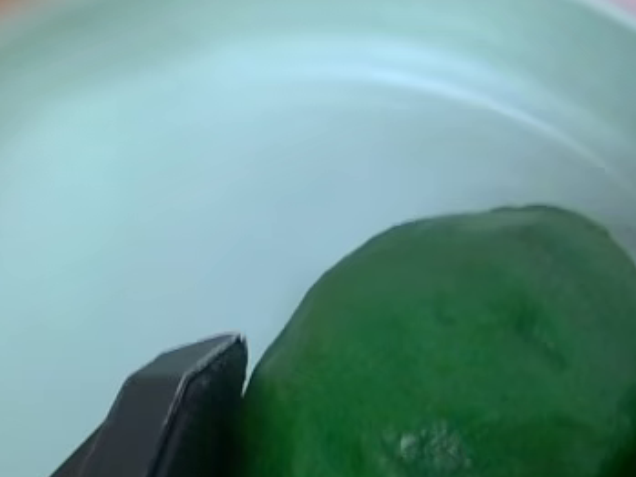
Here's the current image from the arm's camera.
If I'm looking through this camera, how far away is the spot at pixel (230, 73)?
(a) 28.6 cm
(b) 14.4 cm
b
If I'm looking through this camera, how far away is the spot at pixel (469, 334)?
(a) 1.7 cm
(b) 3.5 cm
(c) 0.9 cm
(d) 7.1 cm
d
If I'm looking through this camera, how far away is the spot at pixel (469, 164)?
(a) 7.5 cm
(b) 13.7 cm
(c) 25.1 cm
b
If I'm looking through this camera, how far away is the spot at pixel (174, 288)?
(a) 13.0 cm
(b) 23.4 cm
a
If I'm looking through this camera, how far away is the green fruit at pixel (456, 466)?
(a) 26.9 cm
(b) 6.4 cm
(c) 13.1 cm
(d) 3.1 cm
b
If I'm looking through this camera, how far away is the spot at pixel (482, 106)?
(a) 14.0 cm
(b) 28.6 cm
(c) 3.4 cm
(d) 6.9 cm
a
